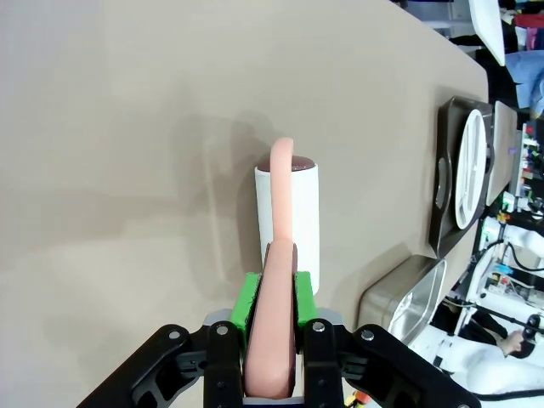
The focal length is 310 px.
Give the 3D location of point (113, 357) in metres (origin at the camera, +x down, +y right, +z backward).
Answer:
(0.104, -0.110, -0.178)

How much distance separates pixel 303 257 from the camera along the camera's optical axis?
0.671 ft

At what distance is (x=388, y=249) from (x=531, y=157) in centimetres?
361.0

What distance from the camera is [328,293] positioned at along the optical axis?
1.063ft

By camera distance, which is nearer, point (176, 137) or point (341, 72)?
point (176, 137)

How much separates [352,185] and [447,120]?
243mm

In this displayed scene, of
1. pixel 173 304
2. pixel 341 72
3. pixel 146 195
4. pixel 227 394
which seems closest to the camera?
pixel 227 394

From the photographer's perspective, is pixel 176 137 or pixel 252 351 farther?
pixel 176 137

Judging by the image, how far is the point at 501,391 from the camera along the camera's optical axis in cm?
55.6

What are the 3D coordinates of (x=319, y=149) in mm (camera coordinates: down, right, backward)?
(-52, 42, -264)

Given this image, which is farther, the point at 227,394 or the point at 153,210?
the point at 153,210

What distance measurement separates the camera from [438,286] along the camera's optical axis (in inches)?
17.63

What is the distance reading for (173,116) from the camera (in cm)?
17.5

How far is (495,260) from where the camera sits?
2108 mm

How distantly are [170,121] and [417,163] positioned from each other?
0.354 metres

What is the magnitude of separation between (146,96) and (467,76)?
636 millimetres

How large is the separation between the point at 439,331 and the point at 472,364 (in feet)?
0.512

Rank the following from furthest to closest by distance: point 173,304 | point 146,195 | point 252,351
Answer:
point 173,304 > point 146,195 > point 252,351

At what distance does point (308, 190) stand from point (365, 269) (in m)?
0.215

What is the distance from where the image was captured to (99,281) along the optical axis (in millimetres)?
165

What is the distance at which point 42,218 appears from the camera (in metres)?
0.137

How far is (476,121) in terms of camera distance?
540mm

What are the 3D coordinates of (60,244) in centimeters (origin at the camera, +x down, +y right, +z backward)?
(2.0, -11.9, -14.6)
